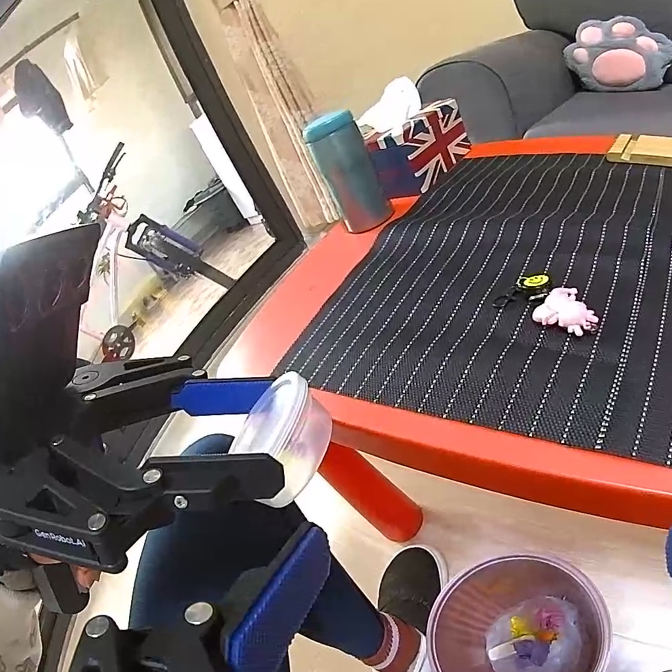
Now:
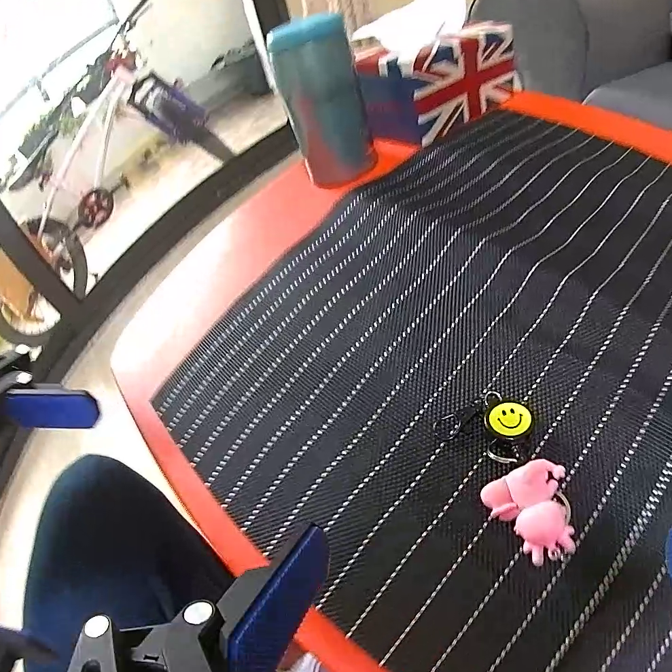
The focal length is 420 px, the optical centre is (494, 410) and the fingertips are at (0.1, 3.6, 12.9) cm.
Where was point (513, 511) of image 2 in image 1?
[554, 315]
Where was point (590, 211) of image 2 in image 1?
[547, 192]
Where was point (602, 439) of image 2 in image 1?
[595, 279]
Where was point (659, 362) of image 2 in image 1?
[614, 239]
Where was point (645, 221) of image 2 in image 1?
[583, 186]
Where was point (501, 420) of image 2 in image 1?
[531, 281]
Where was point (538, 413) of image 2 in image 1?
[552, 275]
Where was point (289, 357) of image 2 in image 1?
[378, 315]
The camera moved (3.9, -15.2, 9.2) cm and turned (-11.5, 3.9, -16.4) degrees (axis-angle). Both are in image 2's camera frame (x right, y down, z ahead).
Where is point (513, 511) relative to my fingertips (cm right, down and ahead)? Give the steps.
Same point in image 1: (554, 315)
Lens distortion: small
With the camera's turn undone = (554, 315) rotated by (11.5, -3.9, 16.4) degrees = (566, 242)
Disparity in y = 242 - 511 = -269 px
Pixels from centre = 242 - 410 = -168 px
Depth = (focal length * move down - pixels from centre * move ahead) / disparity = (420 * (-15.2) - (-168) * 9.2) / (-269) = (-6384 - (-1545.6)) / (-269) = -4838.4 / (-269) = 18.0 cm
Right of the camera ~ 0.8 cm
Down from the camera ~ 4.5 cm
Offset = (right, down, depth) - fingertips = (0.8, 4.5, 18.0) - (0.1, 3.6, 12.9) = (0.7, 0.9, 5.1) cm
Would closing now pinch that exact spot? no
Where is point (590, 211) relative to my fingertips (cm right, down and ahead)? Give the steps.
Same point in image 1: (547, 192)
Lens distortion: too large to triangulate
Estimated depth ~ 28.0 cm
Right of the camera ~ 7.1 cm
Down from the camera ~ -14.7 cm
Offset = (right, down, depth) - fingertips = (7.1, -14.7, 28.0) - (0.1, 3.6, 12.9) = (7.0, -18.3, 15.1) cm
Would closing now pinch that exact spot? no
